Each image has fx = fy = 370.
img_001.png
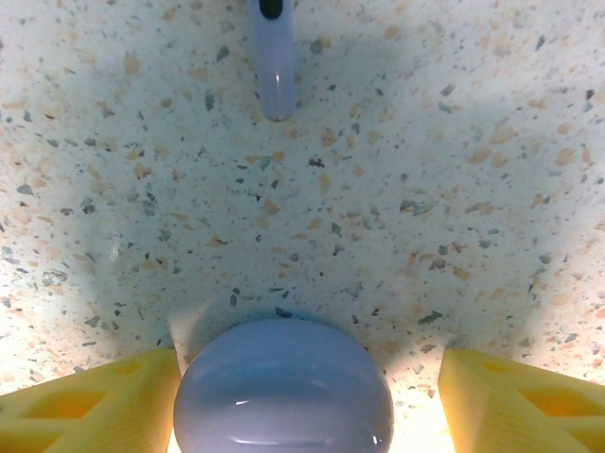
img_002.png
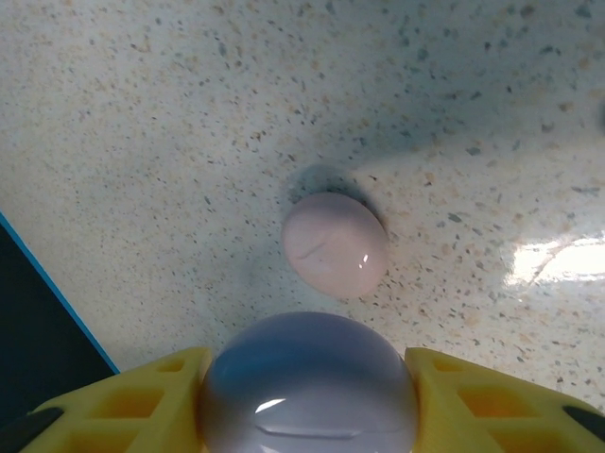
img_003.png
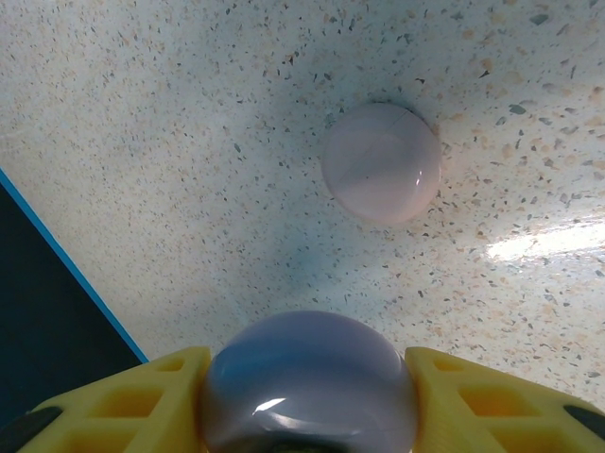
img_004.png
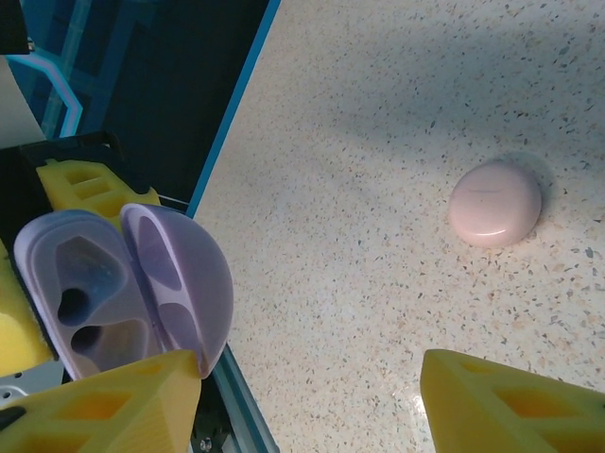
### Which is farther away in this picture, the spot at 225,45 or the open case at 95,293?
spot at 225,45

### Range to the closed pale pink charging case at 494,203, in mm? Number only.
198

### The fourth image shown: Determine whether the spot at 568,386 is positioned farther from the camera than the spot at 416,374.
No.

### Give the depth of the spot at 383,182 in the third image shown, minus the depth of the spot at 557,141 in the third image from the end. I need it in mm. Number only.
33

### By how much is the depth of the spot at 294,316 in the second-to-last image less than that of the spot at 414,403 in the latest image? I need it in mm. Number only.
145

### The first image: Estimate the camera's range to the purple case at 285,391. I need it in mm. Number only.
72

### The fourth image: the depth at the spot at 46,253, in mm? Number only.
78

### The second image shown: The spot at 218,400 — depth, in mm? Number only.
74

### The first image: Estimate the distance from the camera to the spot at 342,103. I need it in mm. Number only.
66

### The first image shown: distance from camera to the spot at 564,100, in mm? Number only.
65

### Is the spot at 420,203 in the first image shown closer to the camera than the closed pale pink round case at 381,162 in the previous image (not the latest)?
Yes.

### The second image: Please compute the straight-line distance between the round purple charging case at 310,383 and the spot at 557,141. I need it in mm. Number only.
100

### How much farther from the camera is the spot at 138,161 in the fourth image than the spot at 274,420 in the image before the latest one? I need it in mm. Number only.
556

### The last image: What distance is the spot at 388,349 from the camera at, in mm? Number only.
255

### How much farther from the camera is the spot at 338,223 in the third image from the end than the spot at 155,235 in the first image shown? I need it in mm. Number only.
67

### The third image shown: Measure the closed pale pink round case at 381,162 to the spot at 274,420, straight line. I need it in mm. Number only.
97

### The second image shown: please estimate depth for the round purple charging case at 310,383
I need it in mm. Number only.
72

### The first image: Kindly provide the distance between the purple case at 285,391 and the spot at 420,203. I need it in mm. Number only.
46

